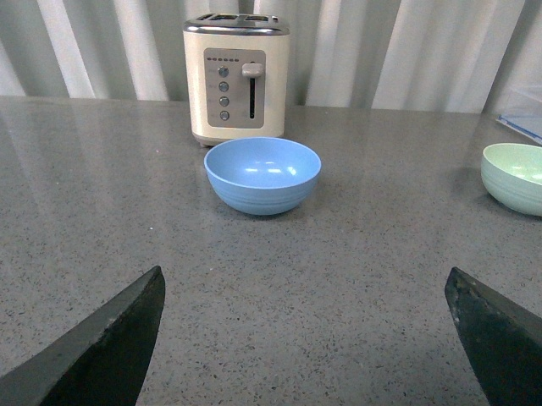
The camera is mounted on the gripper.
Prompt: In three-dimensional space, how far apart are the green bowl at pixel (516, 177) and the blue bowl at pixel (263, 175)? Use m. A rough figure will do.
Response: The distance is about 0.30m.

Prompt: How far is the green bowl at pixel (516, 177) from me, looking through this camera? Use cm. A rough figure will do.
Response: Close to 38cm.

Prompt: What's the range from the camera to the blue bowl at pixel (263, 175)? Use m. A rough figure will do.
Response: 0.45m, roughly.

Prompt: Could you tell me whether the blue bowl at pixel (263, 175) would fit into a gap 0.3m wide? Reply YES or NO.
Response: YES

